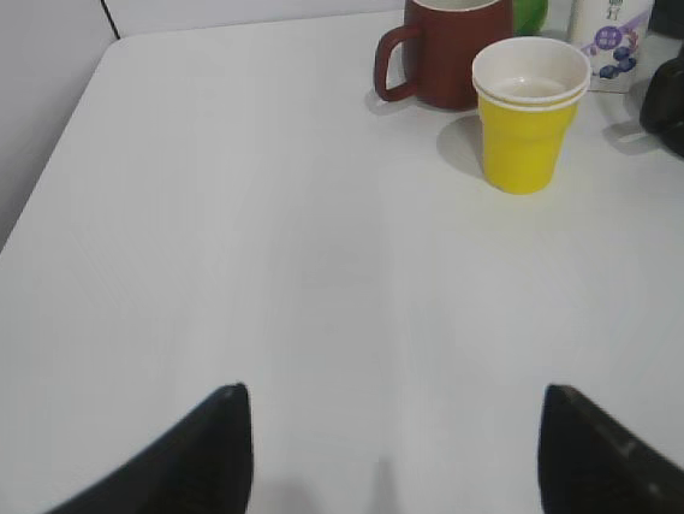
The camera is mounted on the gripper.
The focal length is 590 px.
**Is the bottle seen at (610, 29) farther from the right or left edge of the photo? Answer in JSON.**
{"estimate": "left"}

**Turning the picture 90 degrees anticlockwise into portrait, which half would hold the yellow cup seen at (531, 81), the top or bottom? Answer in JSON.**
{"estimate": "top"}

